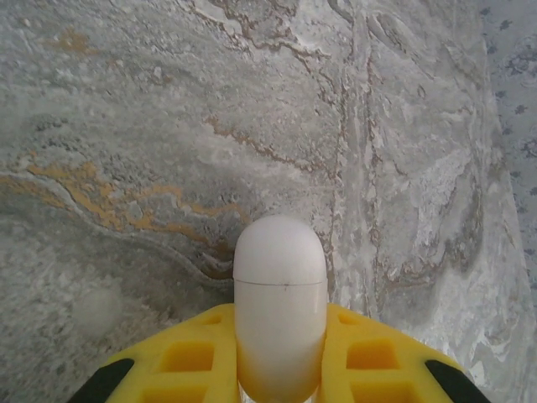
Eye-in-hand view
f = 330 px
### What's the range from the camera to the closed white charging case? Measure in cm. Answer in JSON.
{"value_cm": 6.7}

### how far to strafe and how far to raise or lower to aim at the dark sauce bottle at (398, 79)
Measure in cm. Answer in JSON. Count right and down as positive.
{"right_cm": null, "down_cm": null}

